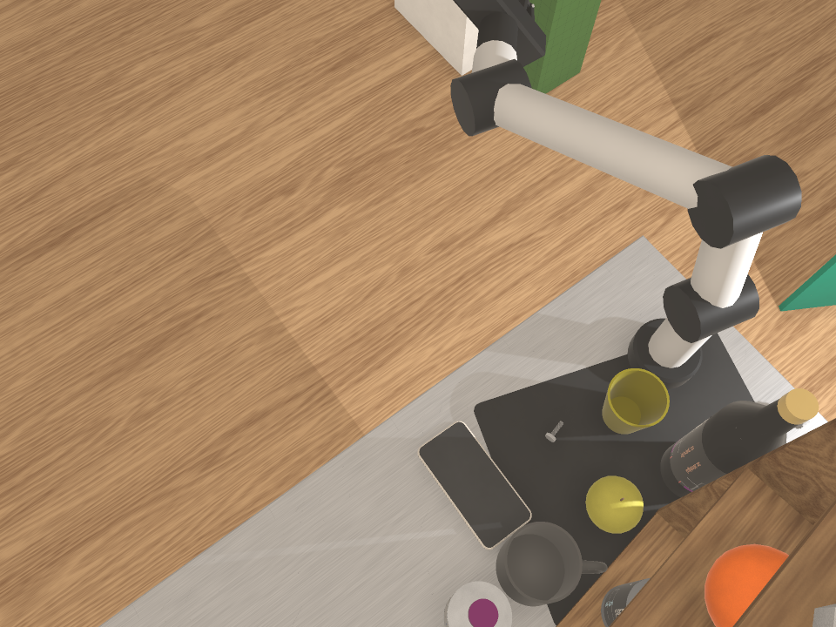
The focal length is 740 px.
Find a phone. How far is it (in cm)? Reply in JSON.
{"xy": [474, 485], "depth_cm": 93.6}
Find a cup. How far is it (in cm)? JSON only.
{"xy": [635, 401], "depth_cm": 98.5}
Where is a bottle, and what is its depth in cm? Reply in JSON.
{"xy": [733, 440], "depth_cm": 76.1}
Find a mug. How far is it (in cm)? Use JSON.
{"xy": [542, 564], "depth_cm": 90.3}
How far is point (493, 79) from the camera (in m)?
0.854
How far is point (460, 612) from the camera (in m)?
0.770
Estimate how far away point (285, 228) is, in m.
1.786
